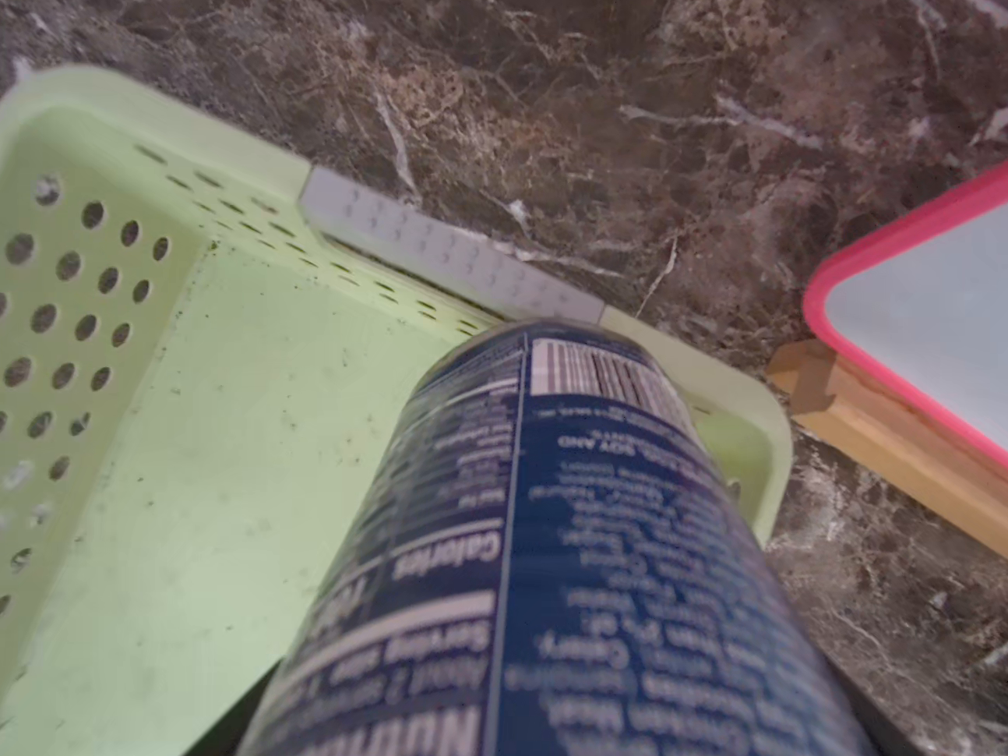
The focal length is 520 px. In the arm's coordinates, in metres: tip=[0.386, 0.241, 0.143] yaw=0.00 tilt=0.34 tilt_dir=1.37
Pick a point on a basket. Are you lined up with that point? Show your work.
Basket: at (107, 442)
Spot straight below the gripper: (517, 470)
Error right in the picture ≈ -0.145 m
Error up in the picture ≈ 0.020 m
Picture right, in the arm's axes = (cos(yaw), sin(yaw)) = (cos(0.00), sin(0.00)) = (1.000, 0.000)
Picture up, in the arm's axes = (-sin(yaw), cos(yaw)) = (0.000, 1.000)
Move = error right × picture right + error up × picture up = -0.145 × (1.000, 0.000) + 0.020 × (0.000, 1.000) = (-0.145, 0.020) m
Target = tip + move = (0.386, 0.241) + (-0.145, 0.020) = (0.241, 0.261) m
Distance to move = √((-0.145)² + 0.020²) = 0.146 m
Lined up (within 0.02 m)? 0.146 ≥ 0.02, so no
